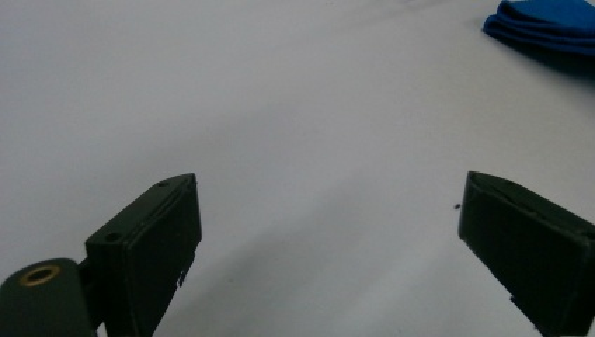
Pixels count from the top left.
Q1. Distance from camera to point (570, 52) minus distance to point (136, 156): what is it? (in mm) Reply in plain English.
A1. The distance from the camera to point (570, 52) exceeds that to point (136, 156) by 136 millimeters.

Q2. Find the depth of point (336, 211). (in mm) Reply in plain English.
A2. Point (336, 211) lies at roughly 154 millimeters from the camera.

Q3. So how far away from us is point (445, 104) in this picture? (in mm) Reply in plain English.
A3. The scene depth at point (445, 104) is 217 millimeters.

Q4. Ranking point (128, 170) and point (555, 285) by distance from the camera, which comes out farther? Reply in plain English.
A4. Ranking point (128, 170) and point (555, 285) by depth, the farther comes out as point (128, 170).

Q5. How far back from the lens is point (236, 219)? (in mm) Reply in plain English.
A5. The z-distance from the camera to point (236, 219) is 144 millimeters.

